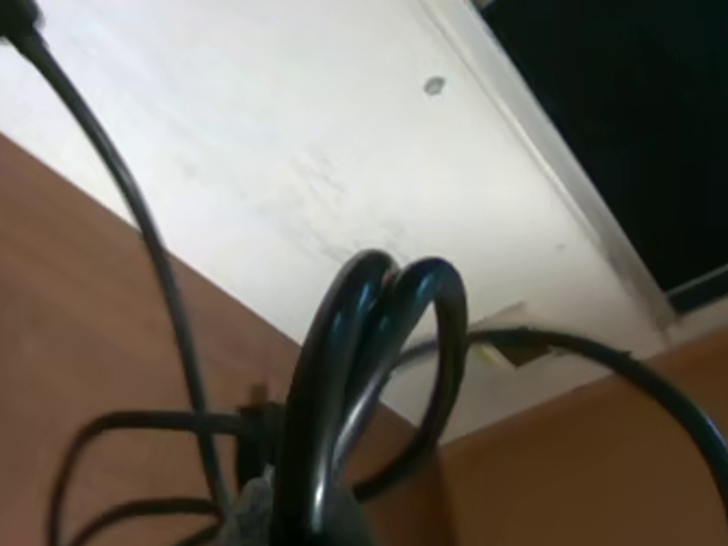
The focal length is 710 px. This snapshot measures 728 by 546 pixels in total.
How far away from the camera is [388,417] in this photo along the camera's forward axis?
101.2 cm

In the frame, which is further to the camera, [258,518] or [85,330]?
[85,330]

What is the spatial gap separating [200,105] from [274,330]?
1.073 ft

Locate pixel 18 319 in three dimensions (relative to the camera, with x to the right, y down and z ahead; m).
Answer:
(-0.276, 0.037, 0.541)

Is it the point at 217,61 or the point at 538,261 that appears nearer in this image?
the point at 217,61

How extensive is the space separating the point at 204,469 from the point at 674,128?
1.975 ft

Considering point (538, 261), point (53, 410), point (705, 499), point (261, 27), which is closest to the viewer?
point (53, 410)

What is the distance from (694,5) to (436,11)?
10.31 inches

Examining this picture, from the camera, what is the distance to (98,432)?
0.560 m

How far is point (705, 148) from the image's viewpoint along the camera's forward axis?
2.641 ft

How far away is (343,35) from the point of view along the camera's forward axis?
0.590 metres

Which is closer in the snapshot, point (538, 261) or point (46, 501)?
point (46, 501)

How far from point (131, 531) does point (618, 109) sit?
619mm

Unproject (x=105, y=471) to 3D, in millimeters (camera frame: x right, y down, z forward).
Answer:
(-207, 158, 546)

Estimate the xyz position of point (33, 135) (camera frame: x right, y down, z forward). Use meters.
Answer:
(-0.305, -0.127, 0.626)

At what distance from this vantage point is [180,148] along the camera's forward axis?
2.149 feet

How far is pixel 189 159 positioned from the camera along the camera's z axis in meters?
0.667

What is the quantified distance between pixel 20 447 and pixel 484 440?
2.512 feet

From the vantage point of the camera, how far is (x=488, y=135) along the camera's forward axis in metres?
0.686

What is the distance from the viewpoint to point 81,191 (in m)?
0.674

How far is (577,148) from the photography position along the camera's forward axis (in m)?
0.783

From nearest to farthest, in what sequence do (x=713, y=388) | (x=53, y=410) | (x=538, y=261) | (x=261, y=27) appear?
(x=53, y=410), (x=261, y=27), (x=538, y=261), (x=713, y=388)

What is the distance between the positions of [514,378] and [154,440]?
0.556 metres
